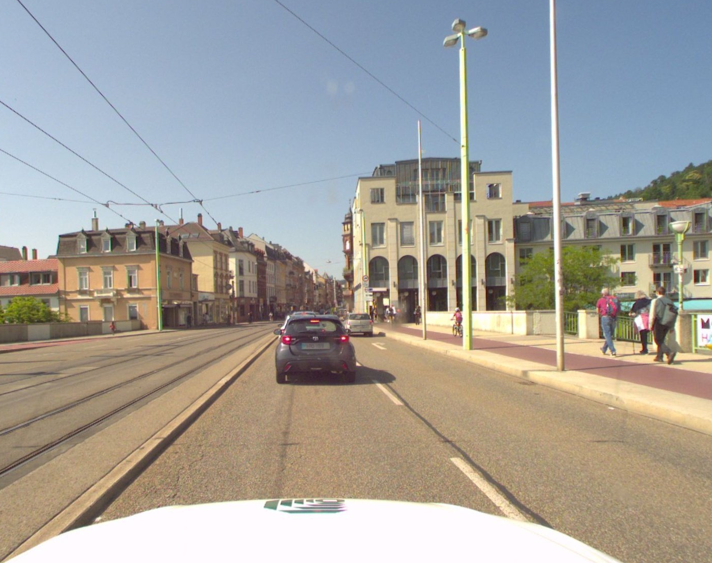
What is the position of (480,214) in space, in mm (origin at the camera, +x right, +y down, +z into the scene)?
(11689, -6342, 50764)

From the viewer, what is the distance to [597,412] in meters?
7.61

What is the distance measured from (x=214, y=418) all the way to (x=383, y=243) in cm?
4411

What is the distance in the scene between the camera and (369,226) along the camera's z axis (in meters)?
50.3

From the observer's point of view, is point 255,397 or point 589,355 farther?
point 589,355

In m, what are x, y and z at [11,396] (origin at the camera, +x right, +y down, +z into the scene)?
(-6.52, 2.12, 8.52)

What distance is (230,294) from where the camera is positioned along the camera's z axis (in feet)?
256

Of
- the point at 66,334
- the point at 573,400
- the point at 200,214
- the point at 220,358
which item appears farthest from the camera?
the point at 200,214

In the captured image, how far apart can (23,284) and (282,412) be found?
56682 mm

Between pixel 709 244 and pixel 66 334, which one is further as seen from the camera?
pixel 709 244

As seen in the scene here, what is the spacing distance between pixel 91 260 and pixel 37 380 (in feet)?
147

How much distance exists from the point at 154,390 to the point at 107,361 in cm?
763

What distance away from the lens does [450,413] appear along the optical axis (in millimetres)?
7466

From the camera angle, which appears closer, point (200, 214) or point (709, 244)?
point (709, 244)

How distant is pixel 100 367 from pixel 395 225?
3935 centimetres

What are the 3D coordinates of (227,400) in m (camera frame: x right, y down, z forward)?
(-2.24, 2.02, 8.18)

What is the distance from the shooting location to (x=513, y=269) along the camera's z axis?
50.7 metres

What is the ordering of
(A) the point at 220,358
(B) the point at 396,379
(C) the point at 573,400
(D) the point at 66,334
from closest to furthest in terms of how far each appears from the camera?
(C) the point at 573,400 < (B) the point at 396,379 < (A) the point at 220,358 < (D) the point at 66,334

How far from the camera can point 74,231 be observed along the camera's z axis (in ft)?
175

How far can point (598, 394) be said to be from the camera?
866 centimetres

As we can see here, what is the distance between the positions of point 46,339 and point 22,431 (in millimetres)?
32803

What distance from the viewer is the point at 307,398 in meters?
8.59

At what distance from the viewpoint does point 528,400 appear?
8671 millimetres
